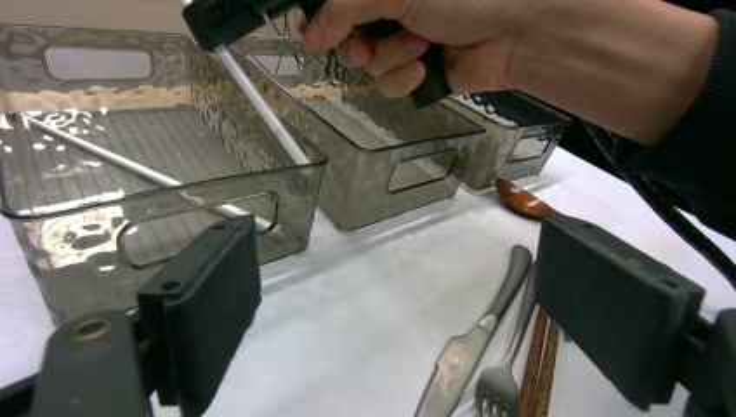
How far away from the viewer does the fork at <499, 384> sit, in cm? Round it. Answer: about 22 cm
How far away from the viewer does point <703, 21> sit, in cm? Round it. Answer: about 16 cm
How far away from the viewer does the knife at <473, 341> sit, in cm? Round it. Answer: about 24 cm
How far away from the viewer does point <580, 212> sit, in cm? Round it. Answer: about 43 cm
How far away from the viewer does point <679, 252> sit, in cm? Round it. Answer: about 40 cm
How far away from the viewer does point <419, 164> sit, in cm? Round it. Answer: about 33 cm
